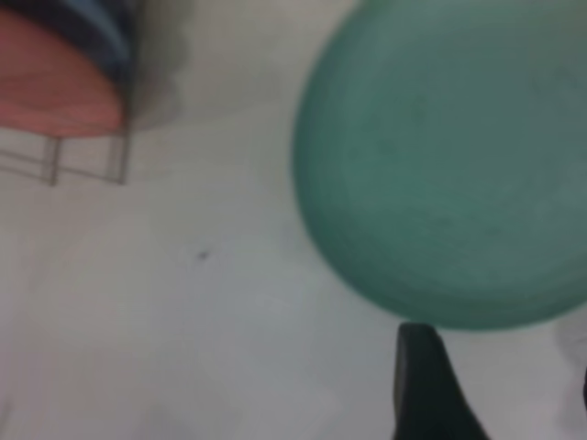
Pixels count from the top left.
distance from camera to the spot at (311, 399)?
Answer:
12.4 inches.
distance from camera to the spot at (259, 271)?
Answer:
13.8 inches.
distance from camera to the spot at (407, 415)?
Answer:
3.5 inches.
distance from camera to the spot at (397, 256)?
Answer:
11.8 inches.
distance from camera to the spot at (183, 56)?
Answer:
16.4 inches.
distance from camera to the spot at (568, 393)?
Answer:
9.9 inches.
